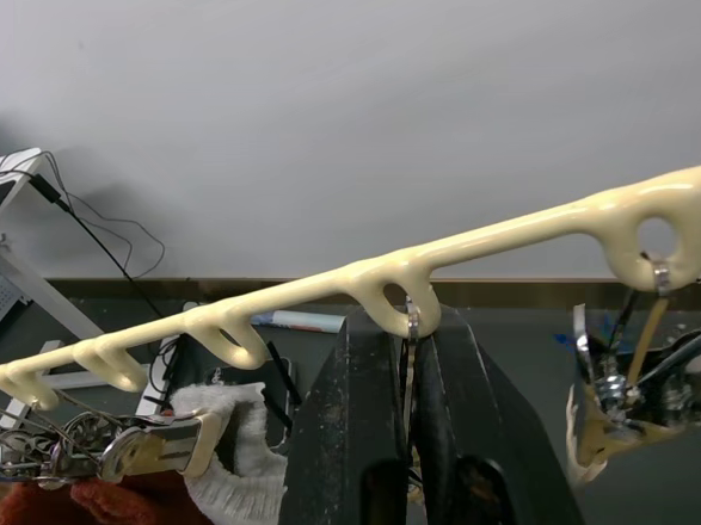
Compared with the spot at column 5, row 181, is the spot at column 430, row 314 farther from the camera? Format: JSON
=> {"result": false}
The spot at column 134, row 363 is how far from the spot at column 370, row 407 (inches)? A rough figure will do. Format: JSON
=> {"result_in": 3}
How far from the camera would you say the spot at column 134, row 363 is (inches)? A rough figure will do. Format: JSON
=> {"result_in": 4}
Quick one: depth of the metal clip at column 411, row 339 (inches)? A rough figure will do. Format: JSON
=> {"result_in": 3}
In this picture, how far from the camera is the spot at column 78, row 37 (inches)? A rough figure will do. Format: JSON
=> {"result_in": 32}
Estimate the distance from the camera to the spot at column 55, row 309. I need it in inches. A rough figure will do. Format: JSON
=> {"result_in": 41}
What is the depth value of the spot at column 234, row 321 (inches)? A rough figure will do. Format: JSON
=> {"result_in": 4}
